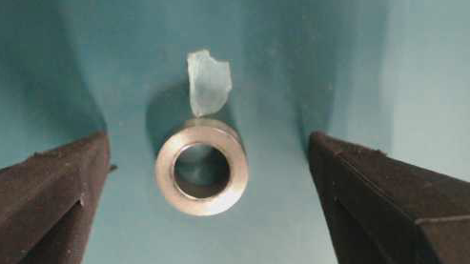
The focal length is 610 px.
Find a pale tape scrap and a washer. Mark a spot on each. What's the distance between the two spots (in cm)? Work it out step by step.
Pale tape scrap: pixel (208, 82), depth ≈ 15.7 cm
Washer: pixel (202, 165), depth ≈ 16.4 cm
Offset across the image ≈ 2.2 cm
Depth offset = 16.4 − 15.7 = 0.7 cm
Total distance = √(offset across the image² + depth offset²) = √(2.2² + 0.7²) = 2.3 cm
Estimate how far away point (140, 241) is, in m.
0.169
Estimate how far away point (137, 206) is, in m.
0.166
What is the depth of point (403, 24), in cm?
15.4
